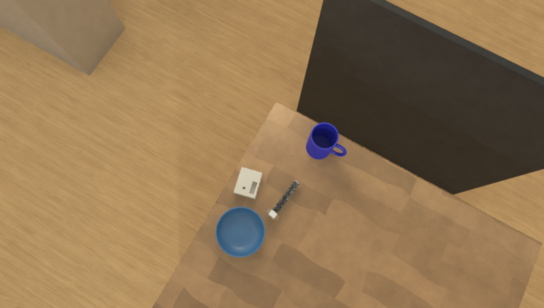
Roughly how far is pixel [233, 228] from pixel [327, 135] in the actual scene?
35.5 centimeters.
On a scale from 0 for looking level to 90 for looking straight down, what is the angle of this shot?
76 deg.
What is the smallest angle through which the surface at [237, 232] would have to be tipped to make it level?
0 deg.
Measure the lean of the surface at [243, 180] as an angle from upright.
90 deg.
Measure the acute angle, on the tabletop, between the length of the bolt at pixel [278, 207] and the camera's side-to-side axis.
53 deg.
